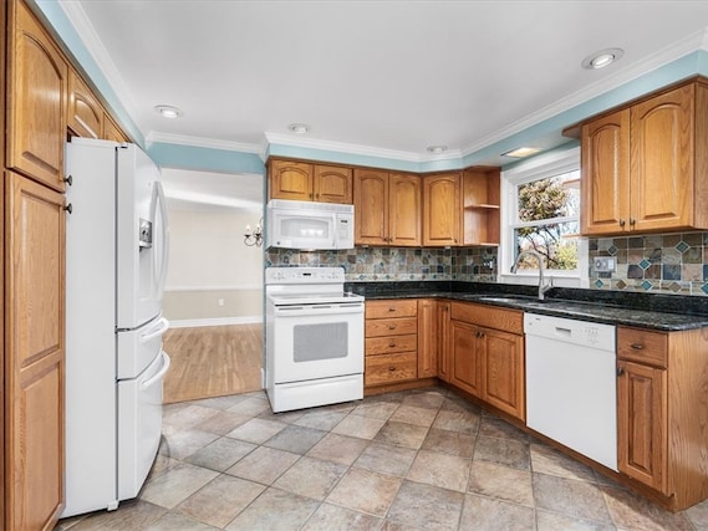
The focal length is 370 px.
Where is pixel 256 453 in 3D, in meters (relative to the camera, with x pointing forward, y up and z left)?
(2.36, -1.18, 0.60)

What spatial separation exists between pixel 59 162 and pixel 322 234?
2.02 meters

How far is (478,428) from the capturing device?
2638 millimetres

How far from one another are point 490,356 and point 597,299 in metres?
0.86

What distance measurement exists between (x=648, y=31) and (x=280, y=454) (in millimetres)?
3041

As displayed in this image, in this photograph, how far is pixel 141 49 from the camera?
202 centimetres

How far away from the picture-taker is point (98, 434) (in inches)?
69.7

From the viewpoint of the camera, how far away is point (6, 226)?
4.29 ft

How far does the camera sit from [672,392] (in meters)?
1.69

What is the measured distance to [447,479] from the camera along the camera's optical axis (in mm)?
2019

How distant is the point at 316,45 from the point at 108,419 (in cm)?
209

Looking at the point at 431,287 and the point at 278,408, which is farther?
the point at 431,287

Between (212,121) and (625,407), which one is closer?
(625,407)

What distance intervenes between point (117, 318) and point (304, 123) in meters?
1.96

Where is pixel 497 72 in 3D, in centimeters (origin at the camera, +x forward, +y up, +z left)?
(215, 114, -85)

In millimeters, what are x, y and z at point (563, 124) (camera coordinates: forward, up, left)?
(2523, 979, -1461)

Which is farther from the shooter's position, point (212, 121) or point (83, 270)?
point (212, 121)

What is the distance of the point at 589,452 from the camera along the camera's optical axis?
2.05 meters

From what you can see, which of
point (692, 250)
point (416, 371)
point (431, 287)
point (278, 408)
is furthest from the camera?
point (431, 287)

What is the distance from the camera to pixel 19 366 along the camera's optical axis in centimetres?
136

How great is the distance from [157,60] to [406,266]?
9.24 ft

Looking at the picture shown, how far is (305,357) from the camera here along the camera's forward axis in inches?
121

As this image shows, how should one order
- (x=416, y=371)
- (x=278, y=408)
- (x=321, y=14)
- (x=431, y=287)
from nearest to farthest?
(x=321, y=14), (x=278, y=408), (x=416, y=371), (x=431, y=287)
